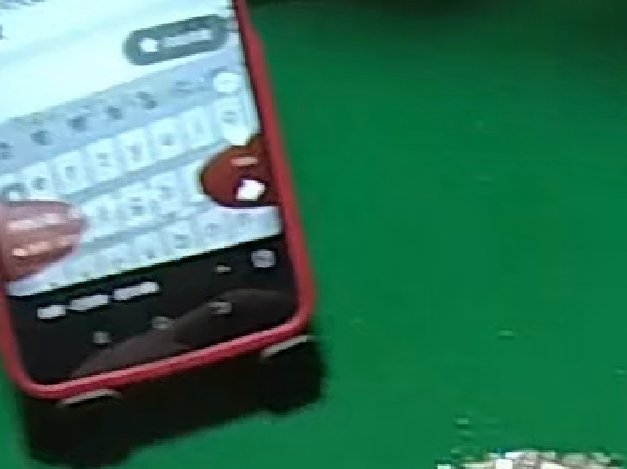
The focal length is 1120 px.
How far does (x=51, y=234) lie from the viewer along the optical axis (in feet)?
0.903

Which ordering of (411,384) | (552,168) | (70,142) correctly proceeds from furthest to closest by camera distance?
(552,168)
(411,384)
(70,142)

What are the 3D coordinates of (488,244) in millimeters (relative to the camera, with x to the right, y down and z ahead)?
(49, 3, 325)

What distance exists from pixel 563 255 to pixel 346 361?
0.071 meters

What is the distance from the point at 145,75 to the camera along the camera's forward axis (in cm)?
27.9

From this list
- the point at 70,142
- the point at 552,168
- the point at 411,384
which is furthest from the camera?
the point at 552,168

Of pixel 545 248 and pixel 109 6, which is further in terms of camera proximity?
pixel 545 248

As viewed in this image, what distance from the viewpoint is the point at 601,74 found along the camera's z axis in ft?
1.165

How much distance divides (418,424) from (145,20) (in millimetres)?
126

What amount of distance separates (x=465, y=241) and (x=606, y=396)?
56 mm

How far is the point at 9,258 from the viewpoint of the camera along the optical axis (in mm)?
273

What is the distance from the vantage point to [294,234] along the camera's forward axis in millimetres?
289

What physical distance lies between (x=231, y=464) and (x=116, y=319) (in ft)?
0.159

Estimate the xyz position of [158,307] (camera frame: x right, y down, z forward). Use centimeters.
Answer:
(-3.9, 1.9, 28.2)

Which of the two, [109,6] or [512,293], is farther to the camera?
[512,293]

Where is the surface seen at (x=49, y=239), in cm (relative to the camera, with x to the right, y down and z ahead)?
(-6.6, 0.1, 27.5)

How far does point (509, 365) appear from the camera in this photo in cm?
30.9

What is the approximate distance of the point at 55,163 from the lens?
275 millimetres

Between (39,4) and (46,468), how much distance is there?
0.394 ft

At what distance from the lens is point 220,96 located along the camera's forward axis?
28.3 cm

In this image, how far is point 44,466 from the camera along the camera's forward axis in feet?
0.953

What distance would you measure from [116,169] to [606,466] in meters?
0.143
